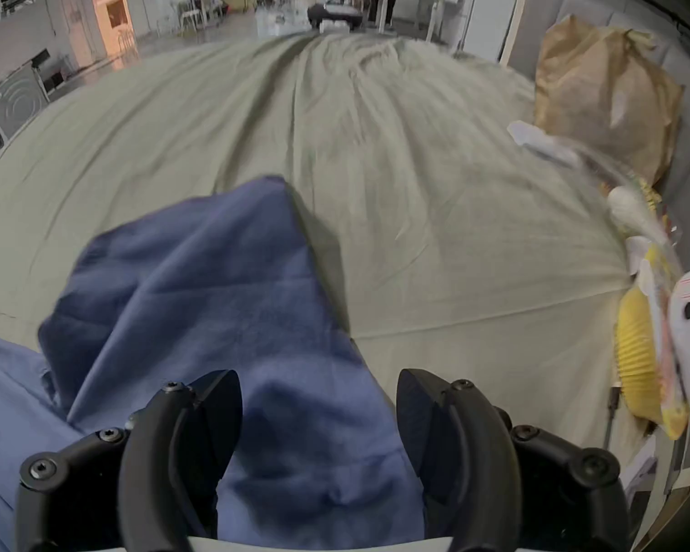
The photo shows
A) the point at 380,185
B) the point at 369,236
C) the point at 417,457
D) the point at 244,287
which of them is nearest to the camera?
the point at 417,457

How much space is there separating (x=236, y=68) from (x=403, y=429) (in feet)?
1.623

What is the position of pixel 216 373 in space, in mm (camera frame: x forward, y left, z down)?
(99, 55, 44)

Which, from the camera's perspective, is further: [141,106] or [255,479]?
[141,106]

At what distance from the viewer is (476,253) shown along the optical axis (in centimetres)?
16.5

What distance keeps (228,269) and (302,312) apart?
0.151ft

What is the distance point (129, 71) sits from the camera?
1.210ft

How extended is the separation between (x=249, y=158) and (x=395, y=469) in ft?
0.763

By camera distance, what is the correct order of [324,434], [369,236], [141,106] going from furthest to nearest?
[141,106], [369,236], [324,434]

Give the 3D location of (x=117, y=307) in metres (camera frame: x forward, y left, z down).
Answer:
(0.116, 0.138, 0.022)

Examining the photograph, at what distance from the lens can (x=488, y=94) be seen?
32.4cm

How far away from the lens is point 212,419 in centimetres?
7.8

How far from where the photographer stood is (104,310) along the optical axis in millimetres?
113

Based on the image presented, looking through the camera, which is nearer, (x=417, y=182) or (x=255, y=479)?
(x=255, y=479)

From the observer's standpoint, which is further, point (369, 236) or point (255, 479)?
point (369, 236)

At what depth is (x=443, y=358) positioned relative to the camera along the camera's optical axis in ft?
0.428

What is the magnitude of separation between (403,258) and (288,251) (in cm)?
7.0

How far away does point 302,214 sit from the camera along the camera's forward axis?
0.166 meters

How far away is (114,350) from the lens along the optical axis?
0.337 feet

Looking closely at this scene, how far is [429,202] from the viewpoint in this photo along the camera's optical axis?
183mm

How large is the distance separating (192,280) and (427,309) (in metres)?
0.131

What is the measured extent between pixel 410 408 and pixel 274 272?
9.5cm

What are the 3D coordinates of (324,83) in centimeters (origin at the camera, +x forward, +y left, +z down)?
(27.4, 2.1, -25.0)
